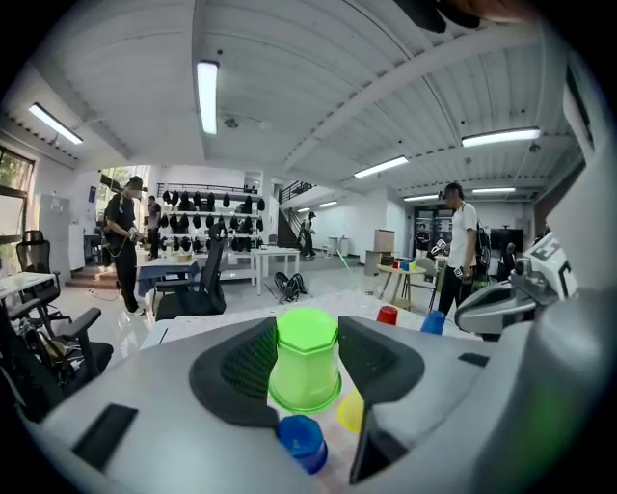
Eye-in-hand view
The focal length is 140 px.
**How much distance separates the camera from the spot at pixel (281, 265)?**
The camera is 388 cm from the spot at pixel (281, 265).

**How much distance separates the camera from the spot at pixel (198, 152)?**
The camera is 240 cm from the spot at pixel (198, 152).

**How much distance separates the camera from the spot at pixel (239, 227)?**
The camera is 281 cm from the spot at pixel (239, 227).

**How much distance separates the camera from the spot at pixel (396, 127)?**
The camera is 177 cm from the spot at pixel (396, 127).

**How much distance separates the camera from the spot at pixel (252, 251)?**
The camera is 262 cm from the spot at pixel (252, 251).

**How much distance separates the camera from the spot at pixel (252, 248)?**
The camera is 289 cm from the spot at pixel (252, 248).

